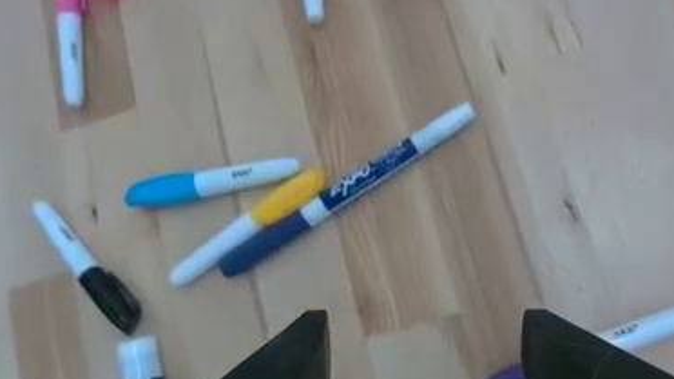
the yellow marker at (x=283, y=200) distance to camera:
27 cm
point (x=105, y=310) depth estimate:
28 cm
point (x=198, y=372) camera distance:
27 cm
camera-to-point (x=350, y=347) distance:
26 cm
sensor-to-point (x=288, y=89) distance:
29 cm
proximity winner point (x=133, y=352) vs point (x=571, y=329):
point (x=571, y=329)
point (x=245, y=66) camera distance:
30 cm
